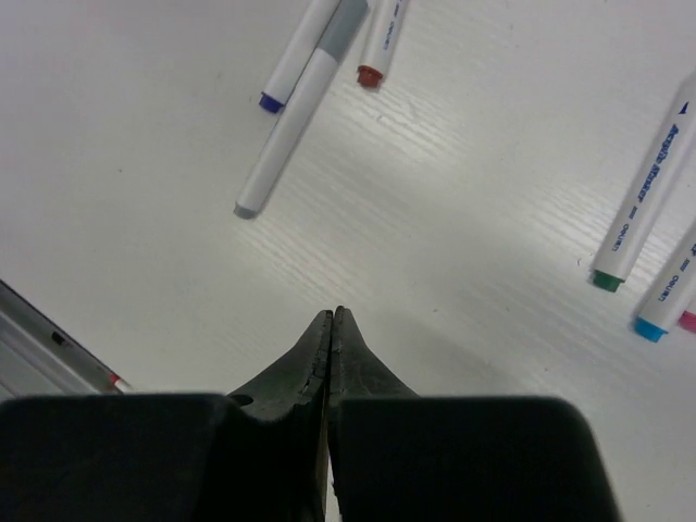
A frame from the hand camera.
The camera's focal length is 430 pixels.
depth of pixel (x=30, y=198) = 26.8 cm
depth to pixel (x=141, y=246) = 25.1 cm
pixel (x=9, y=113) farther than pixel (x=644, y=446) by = 7.1 cm
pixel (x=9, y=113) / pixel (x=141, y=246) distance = 12.4 cm
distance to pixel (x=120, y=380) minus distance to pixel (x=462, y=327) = 5.7 cm
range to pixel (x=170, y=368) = 25.6 cm
